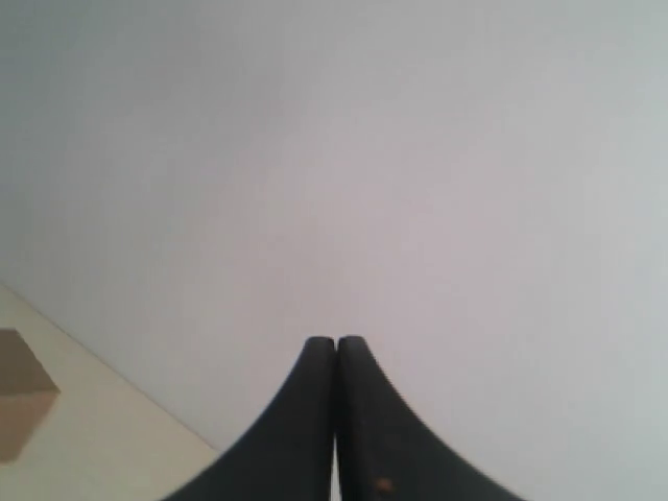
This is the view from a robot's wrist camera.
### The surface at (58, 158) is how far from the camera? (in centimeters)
Roughly 92 cm.

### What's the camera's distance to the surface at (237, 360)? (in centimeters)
Somewhere near 86 cm.

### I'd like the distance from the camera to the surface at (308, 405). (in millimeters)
Approximately 84 mm.

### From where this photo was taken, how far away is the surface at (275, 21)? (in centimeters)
The camera is 79 cm from the surface at (275, 21).

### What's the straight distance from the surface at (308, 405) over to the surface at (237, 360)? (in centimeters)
I'd say 81 cm.

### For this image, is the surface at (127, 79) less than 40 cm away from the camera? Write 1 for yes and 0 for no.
0

